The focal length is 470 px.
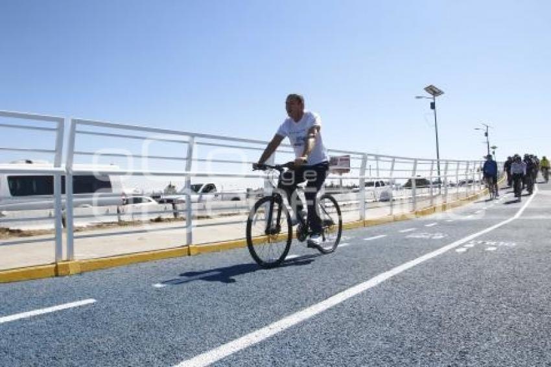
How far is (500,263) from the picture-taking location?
5.37m

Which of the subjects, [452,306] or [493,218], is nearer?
[452,306]

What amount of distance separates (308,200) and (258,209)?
0.75 meters

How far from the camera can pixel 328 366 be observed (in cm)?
247

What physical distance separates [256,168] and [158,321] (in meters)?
2.66

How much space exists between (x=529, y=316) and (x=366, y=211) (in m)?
12.3

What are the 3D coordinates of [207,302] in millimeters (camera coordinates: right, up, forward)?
(-551, -968, 3795)

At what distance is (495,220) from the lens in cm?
1181

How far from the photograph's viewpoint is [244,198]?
29.6 ft

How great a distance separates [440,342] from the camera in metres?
2.80

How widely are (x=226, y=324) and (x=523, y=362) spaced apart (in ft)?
5.94

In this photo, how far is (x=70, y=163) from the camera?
5586 millimetres

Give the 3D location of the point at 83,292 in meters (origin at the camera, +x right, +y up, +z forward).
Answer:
(-1.72, -0.98, 4.18)

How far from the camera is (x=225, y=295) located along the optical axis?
158 inches

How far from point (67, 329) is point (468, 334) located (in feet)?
8.59

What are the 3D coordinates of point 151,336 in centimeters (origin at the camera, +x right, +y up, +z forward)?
(-79, -97, 296)

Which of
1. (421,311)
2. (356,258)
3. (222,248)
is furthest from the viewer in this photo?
(222,248)

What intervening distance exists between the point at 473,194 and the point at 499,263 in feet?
66.7

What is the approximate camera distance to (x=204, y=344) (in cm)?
282

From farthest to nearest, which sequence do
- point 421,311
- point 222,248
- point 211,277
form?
point 222,248 → point 211,277 → point 421,311

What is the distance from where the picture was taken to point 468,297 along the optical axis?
3.83m

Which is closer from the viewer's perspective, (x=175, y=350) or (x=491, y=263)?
(x=175, y=350)

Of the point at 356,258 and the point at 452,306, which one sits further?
the point at 356,258
